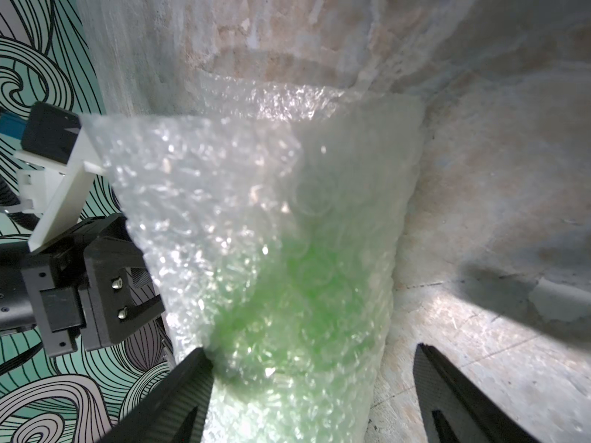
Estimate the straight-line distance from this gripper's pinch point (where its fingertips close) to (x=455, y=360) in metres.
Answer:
0.070

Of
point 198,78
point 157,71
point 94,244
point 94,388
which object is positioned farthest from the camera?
point 94,388

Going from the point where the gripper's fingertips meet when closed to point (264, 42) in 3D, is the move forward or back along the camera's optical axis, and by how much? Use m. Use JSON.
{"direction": "forward", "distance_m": 0.044}

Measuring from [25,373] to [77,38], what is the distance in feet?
1.915

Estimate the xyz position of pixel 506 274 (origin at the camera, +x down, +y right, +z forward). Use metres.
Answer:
(0.018, 0.078, 0.088)

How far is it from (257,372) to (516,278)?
0.323ft

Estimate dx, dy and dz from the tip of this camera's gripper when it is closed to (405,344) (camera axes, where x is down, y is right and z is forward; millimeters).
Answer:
(10, 52, 32)

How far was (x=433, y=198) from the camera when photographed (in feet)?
0.325

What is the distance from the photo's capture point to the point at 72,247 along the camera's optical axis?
0.574 ft

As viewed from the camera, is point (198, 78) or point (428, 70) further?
point (198, 78)

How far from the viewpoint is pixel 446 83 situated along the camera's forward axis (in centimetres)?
8.6

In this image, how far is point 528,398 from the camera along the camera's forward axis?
0.094 metres

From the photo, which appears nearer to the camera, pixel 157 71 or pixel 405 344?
pixel 405 344

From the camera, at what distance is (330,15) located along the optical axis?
0.359ft

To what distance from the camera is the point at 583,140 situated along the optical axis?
0.067m

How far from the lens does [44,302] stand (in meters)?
0.154

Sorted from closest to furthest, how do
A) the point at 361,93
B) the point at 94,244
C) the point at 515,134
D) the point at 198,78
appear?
the point at 515,134 < the point at 361,93 < the point at 94,244 < the point at 198,78

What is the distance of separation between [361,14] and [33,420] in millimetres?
835

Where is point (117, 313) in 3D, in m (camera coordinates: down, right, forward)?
(0.058, -0.120, 0.175)

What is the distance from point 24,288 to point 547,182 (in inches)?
10.30

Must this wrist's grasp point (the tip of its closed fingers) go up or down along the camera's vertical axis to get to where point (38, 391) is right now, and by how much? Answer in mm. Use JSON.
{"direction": "down", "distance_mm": 267}

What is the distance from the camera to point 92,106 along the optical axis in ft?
1.510

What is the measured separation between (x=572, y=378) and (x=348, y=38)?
148 mm

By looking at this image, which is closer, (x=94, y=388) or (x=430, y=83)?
(x=430, y=83)

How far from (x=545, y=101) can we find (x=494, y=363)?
0.093 meters

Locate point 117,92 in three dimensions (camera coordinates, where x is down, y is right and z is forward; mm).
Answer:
(-168, -248, 359)

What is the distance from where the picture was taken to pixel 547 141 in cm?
7.2
